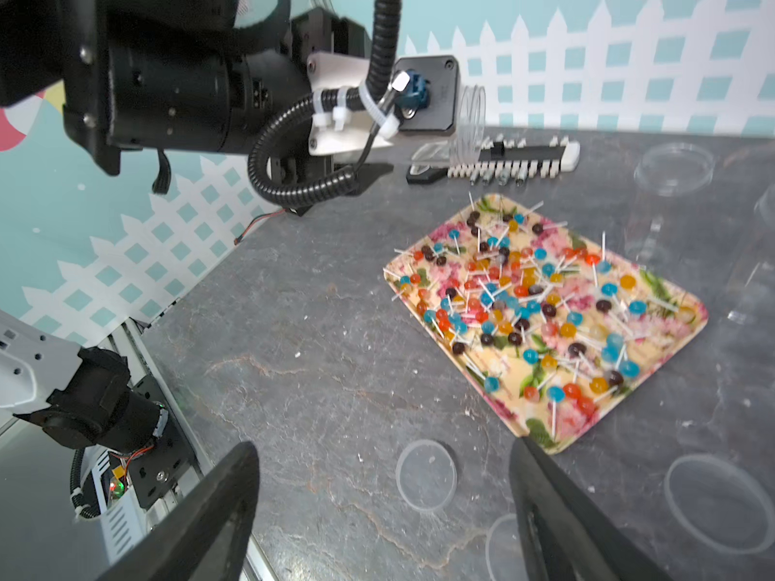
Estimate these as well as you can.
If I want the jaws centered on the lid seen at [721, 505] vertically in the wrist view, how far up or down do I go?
149 millimeters down
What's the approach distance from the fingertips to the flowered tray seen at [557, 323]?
231 millimeters
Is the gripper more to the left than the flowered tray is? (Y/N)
Y
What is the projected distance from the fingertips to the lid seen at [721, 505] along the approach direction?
81 millimeters
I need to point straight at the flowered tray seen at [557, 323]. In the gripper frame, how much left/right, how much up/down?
187 millimeters right, 105 millimeters down
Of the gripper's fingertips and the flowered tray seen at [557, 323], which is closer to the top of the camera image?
the flowered tray seen at [557, 323]
